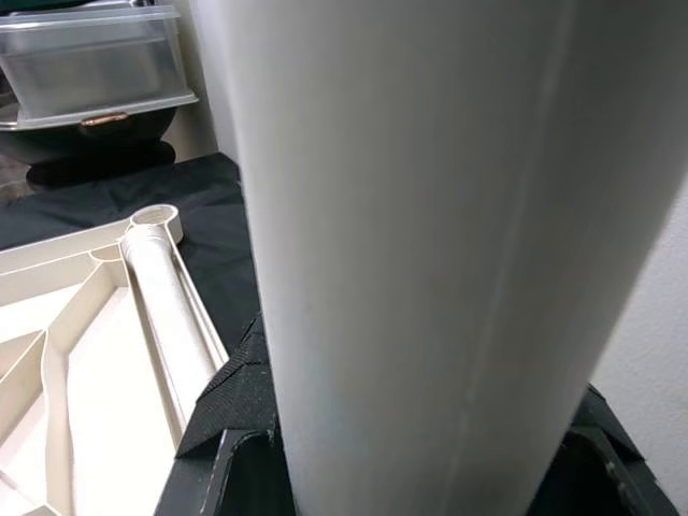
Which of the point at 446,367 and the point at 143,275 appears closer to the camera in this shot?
the point at 446,367

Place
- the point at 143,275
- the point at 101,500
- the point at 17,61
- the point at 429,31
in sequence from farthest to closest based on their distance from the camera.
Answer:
1. the point at 17,61
2. the point at 143,275
3. the point at 101,500
4. the point at 429,31

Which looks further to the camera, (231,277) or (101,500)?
(231,277)

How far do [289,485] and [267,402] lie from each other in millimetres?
13

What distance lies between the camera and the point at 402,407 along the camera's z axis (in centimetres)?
5.5

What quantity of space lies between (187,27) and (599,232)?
80.6 centimetres

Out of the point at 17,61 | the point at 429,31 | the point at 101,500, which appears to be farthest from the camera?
the point at 17,61

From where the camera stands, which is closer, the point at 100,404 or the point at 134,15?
the point at 100,404

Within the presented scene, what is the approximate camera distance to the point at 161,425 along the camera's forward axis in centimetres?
29.1

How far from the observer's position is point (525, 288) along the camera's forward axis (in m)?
0.047

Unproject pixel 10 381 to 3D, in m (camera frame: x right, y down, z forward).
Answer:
(-0.249, 0.093, 0.320)

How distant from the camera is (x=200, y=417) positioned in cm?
6.4

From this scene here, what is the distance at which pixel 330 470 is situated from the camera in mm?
59

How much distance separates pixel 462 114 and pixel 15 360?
417mm

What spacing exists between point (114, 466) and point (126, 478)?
1.5cm

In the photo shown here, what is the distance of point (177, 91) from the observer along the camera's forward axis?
0.754 meters

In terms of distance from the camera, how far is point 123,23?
2.223ft

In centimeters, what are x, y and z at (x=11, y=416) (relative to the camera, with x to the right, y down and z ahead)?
(-23.5, 11.3, 30.3)

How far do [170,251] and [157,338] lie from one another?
0.128 metres

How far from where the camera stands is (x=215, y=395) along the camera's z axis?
0.220ft

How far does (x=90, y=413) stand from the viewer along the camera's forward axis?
12.01 inches

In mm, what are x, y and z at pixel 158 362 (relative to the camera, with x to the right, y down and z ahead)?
(-143, 82, 329)
